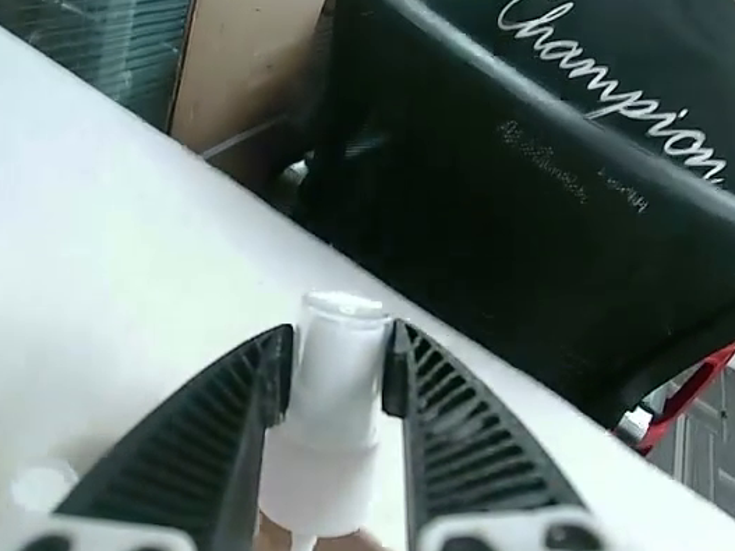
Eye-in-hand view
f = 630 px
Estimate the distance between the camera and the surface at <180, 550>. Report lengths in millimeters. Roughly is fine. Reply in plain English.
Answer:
In this image, the depth of the surface at <180, 550> is roughly 75 mm.
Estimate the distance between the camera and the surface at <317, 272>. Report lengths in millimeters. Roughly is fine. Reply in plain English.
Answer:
In this image, the depth of the surface at <317, 272> is roughly 525 mm.
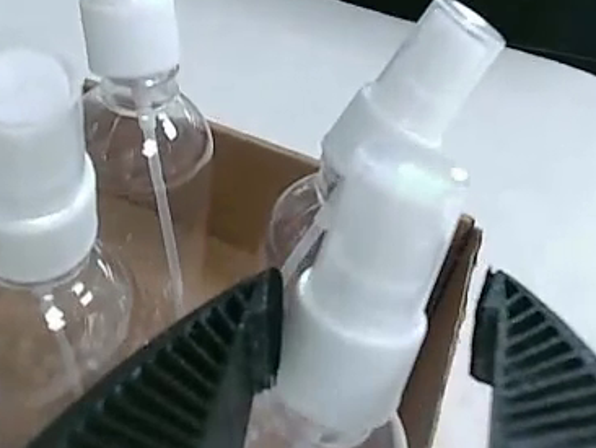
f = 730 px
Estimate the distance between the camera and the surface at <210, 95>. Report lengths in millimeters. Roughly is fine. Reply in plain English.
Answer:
In this image, the depth of the surface at <210, 95> is roughly 398 mm.
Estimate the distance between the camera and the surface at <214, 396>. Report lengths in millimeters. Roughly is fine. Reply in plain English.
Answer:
In this image, the depth of the surface at <214, 396> is roughly 102 mm.
